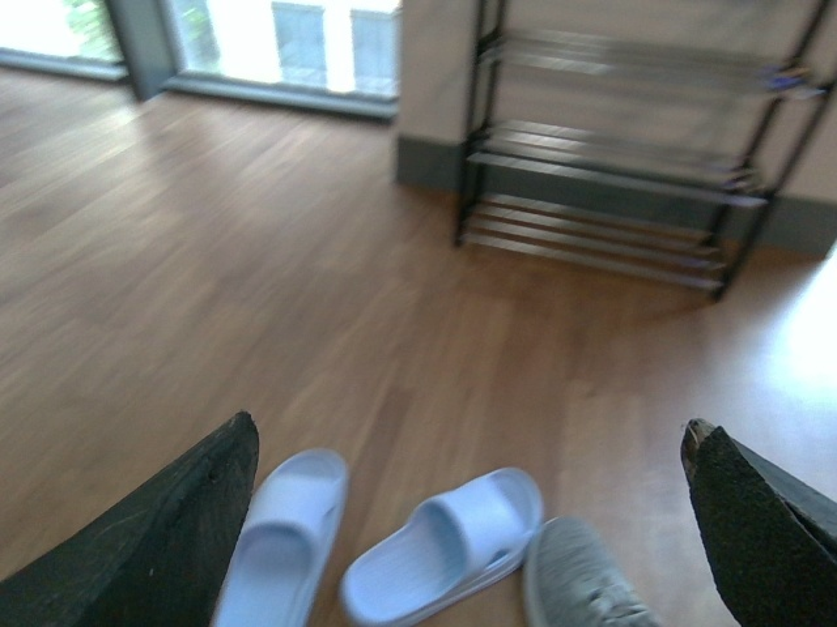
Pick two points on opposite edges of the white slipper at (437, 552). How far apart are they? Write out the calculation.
True size ≈ 24.0 cm
Edge pixels: (342, 601), (540, 500)
Apparent size = √((540 - 342)² + (601 - 500)²) = 222 px
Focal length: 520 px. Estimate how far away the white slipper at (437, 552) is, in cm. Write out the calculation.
Depth = focal length · true size / apparent size = 520 · 24.0 / 222 = 56.2 cm
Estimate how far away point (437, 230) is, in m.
1.06
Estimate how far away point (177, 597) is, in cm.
7.4
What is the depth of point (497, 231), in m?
1.06
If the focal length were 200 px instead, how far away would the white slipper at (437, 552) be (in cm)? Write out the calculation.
Depth = focal length · true size / apparent size = 200 · 24.0 / 222 = 21.6 cm
